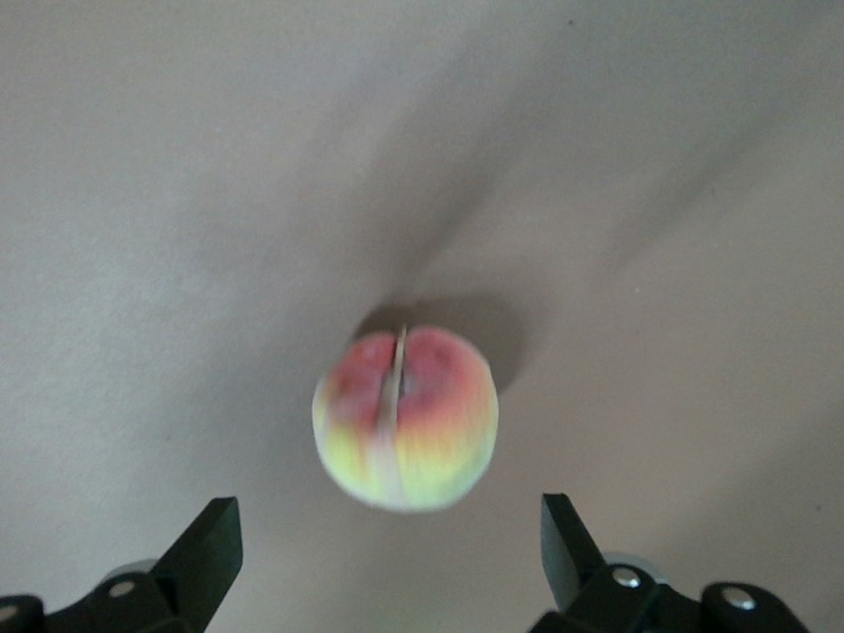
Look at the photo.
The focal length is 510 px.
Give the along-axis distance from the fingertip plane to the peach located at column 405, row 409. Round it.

0.02 metres

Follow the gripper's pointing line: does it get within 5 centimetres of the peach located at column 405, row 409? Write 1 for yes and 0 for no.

1

